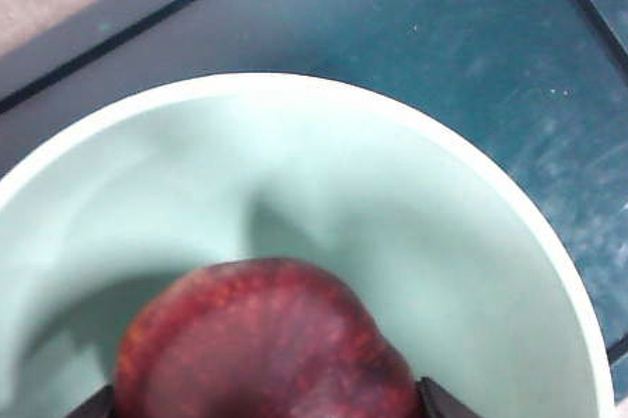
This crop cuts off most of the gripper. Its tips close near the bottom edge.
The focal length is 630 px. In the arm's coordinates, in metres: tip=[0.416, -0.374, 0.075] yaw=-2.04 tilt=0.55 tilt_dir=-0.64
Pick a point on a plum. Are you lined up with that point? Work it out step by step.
Plum: pixel (268, 415)
Where the gripper would land: (276, 400)
Error right in the image ≈ -0.004 m
Error up in the image ≈ 0.000 m
Image right, in the arm's axes = (cos(yaw), sin(yaw)) = (cos(-2.04), sin(-2.04)) = (-0.452, -0.892)
Image up, in the arm's axes = (-sin(yaw), cos(yaw)) = (0.892, -0.452)
Move = error right * image right + error up * image up = -0.004 * (-0.452, -0.892) + 0.000 * (0.892, -0.452) = (0.002, 0.004) m
New position = tip + move = (0.416, -0.374) + (0.002, 0.004) = (0.418, -0.370) m
Length of the move = sqrt(0.002^2 + 0.004^2) = 0.004 m
Lined up (within 0.02 m)? 0.004 < 0.02, so yes
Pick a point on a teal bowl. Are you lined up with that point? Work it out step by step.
Teal bowl: pixel (373, 191)
Where the gripper would land: (276, 400)
Error right in the image ≈ 0.022 m
Error up in the image ≈ 0.044 m
Image right, in the arm's axes = (cos(yaw), sin(yaw)) = (cos(-2.04), sin(-2.04)) = (-0.452, -0.892)
Image up, in the arm's axes = (-sin(yaw), cos(yaw)) = (0.892, -0.452)
Move = error right * image right + error up * image up = 0.022 * (-0.452, -0.892) + 0.044 * (0.892, -0.452) = (0.029, -0.040) m
New position = tip + move = (0.416, -0.374) + (0.029, -0.040) = (0.445, -0.414) m
Length of the move = sqrt(0.029^2 + (-0.040)^2) = 0.049 m
Lined up (within 0.02 m)? 0.049 >= 0.02, so no
